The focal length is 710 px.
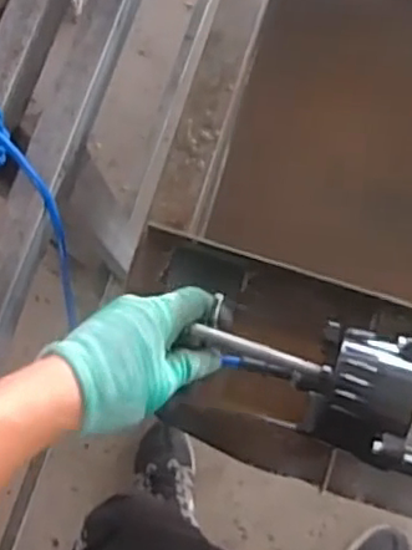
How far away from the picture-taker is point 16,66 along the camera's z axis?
63.7cm

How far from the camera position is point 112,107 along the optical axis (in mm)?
1448

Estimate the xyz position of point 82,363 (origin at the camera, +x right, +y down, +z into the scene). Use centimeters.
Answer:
(-8.1, 5.7, 48.0)

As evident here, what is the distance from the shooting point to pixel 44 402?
44.9 cm

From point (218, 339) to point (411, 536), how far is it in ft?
3.252

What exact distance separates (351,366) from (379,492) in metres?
0.136

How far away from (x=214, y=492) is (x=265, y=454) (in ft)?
2.631

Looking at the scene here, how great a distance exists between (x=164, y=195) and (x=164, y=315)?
0.153m

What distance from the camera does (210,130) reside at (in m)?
0.632

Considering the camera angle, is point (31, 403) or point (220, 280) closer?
point (31, 403)

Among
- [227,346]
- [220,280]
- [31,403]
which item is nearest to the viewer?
[31,403]

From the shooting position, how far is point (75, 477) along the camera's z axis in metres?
1.359

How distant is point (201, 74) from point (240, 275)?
0.189 metres

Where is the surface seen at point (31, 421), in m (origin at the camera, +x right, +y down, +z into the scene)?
(-0.105, 0.086, 0.443)

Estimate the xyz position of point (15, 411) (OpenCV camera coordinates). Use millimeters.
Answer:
(-114, 80, 440)

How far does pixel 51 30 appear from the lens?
2.239 feet

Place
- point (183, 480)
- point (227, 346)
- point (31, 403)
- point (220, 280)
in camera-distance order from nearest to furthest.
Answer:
point (31, 403) < point (227, 346) < point (220, 280) < point (183, 480)

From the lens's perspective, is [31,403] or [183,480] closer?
[31,403]

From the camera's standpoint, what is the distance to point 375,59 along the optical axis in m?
0.824

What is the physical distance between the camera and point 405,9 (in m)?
0.797

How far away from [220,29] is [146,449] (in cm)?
87.3

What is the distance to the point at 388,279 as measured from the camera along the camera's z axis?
33.55 inches
